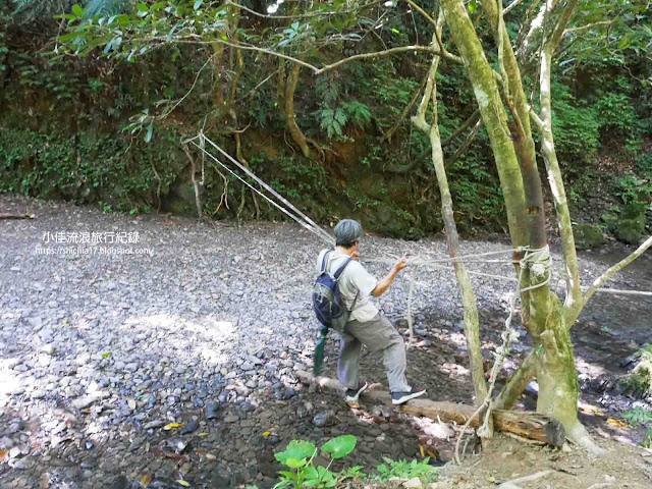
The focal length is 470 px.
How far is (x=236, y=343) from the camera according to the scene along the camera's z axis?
4230 mm

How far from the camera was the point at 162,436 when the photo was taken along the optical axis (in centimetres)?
302

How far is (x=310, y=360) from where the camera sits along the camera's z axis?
4105mm

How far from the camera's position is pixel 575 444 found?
2.48m

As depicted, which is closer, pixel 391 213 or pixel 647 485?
pixel 647 485

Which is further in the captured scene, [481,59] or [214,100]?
[214,100]

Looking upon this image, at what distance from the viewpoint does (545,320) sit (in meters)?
2.47

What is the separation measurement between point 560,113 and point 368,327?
10.7 m

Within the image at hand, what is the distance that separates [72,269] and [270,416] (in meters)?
3.55

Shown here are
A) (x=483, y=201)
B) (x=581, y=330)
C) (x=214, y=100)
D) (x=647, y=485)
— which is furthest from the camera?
(x=483, y=201)

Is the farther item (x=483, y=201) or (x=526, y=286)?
(x=483, y=201)

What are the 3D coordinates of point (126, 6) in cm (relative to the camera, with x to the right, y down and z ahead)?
(-247, -295, 580)

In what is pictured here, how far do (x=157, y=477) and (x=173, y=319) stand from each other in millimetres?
1998

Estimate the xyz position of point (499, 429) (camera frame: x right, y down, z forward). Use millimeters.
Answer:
(979, 1042, 2637)

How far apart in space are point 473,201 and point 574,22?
19.5 ft

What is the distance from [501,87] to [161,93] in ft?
23.8

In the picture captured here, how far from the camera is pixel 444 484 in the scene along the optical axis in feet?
6.78

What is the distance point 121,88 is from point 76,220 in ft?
8.08

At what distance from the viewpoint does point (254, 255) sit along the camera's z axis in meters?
6.72

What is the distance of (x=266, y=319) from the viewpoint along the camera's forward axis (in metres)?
4.80

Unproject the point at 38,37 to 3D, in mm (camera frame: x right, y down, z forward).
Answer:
(-4960, -3573, 8062)

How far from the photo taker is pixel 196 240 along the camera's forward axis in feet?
23.0

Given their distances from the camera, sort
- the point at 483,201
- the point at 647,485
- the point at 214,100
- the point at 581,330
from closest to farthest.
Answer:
the point at 647,485 < the point at 581,330 < the point at 214,100 < the point at 483,201
